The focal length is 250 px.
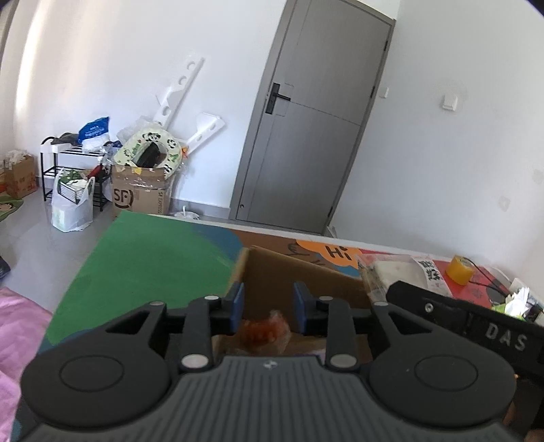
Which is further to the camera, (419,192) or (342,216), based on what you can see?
(342,216)

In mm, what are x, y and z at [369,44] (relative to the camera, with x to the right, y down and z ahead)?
(759, -1397, 1451)

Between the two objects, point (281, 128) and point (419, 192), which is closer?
point (419, 192)

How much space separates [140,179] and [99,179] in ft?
1.324

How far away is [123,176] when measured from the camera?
1.370 metres

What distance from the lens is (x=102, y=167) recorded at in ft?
4.803

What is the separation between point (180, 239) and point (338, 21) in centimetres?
191.3

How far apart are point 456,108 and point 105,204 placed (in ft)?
7.685

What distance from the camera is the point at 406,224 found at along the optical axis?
1.258m

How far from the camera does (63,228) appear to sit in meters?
1.258

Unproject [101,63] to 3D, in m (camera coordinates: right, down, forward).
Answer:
(-1.201, -1.170, 1.224)

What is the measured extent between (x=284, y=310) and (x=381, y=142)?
5.386ft

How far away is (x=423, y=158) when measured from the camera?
1166 millimetres

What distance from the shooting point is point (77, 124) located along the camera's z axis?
1.400m

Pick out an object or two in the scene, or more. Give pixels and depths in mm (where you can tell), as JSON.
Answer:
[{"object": "open brown cardboard box", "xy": [272, 272], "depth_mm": 245}, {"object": "blurred clear orange-filled snack bag", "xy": [265, 332]}]

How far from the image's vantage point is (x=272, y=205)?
6.584ft

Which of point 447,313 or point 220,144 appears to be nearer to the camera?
point 447,313

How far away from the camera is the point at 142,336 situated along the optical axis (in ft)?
0.219
